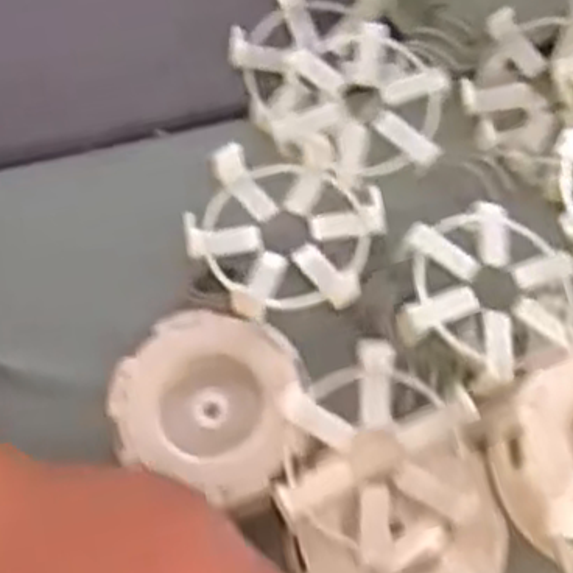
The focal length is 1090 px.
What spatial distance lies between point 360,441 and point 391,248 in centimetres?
6.2

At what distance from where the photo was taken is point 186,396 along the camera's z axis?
1.100 ft

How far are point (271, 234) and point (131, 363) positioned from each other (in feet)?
0.196

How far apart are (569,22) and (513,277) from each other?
95 mm

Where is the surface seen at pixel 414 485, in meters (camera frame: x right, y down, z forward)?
(0.037, 0.056, 0.316)

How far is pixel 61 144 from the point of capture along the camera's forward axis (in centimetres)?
38.5

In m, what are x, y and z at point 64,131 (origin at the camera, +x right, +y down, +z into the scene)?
(-0.079, -0.055, 0.385)

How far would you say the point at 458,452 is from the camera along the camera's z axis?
317mm

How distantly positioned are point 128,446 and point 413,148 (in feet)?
0.436

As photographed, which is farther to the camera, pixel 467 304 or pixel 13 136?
pixel 13 136

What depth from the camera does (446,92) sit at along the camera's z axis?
0.366m

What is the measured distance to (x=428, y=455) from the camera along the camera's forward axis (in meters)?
0.318

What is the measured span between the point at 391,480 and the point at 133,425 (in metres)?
0.078

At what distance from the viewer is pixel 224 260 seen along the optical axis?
0.345 meters

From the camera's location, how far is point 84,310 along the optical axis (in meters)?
0.361

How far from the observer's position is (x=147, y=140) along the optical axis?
386 millimetres

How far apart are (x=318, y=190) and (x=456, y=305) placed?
59 millimetres

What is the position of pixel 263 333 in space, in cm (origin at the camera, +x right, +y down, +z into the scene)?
(-0.7, 1.4, 33.6)

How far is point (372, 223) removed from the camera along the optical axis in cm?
34.2

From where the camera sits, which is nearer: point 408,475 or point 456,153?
point 408,475
